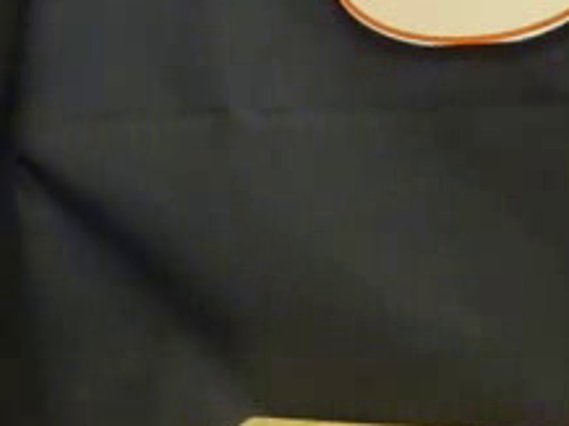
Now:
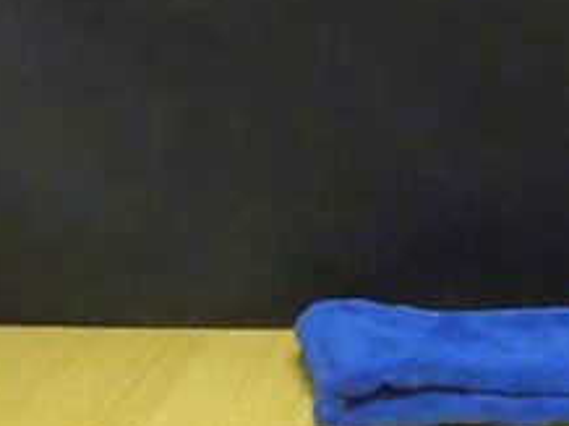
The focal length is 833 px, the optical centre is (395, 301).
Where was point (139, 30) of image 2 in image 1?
[519, 170]
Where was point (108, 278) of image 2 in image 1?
[478, 384]
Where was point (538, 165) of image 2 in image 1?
out of view
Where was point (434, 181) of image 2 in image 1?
out of view
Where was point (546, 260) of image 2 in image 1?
out of view
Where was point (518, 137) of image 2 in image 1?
out of view
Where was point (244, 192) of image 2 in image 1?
out of view
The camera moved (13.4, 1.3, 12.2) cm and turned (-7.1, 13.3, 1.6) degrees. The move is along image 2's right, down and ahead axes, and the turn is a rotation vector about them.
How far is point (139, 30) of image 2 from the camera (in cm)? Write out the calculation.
Match in image 1: (519, 170)
Lens distortion: too large to triangulate
Depth by eye: about 59.0 cm
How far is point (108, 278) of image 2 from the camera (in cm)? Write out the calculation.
Match in image 1: (478, 384)
Lens distortion: too large to triangulate
Depth by eye: about 65.9 cm
